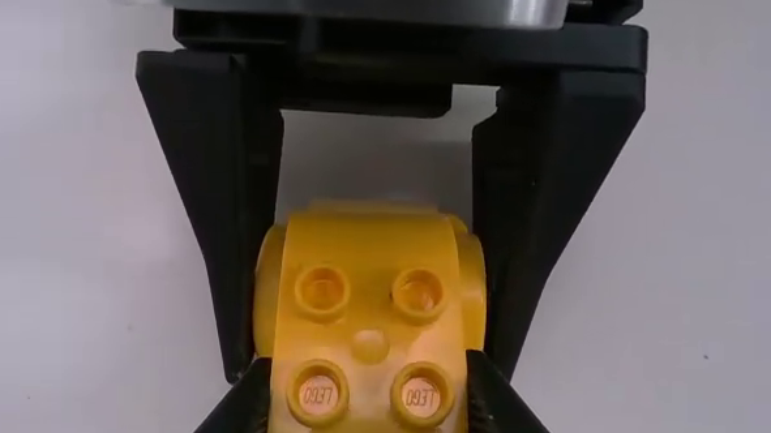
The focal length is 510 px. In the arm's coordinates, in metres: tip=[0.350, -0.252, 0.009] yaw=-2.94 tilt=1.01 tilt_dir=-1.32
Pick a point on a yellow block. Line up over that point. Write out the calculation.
Yellow block: at (372, 348)
Where the gripper would land: (367, 385)
Gap right in the image ≈ 0.002 m
Gap up in the image ≈ 0.003 m
Image right, in the arm's axes = (cos(yaw), sin(yaw)) = (cos(-2.94), sin(-2.94)) = (-0.980, -0.200)
Image up, in the arm's axes = (-sin(yaw), cos(yaw)) = (0.200, -0.980)
Move = gap right × image right + gap up × image up = 0.002 × (-0.980, -0.200) + 0.003 × (0.200, -0.980) = (-0.001, -0.003) m
New position = tip + move = (0.350, -0.252) + (-0.001, -0.003) = (0.349, -0.255) m
Distance to move = √((-0.001)² + (-0.003)²) = 0.003 m
Lined up to begin with (within 0.02 m)? 0.003 < 0.02, so yes
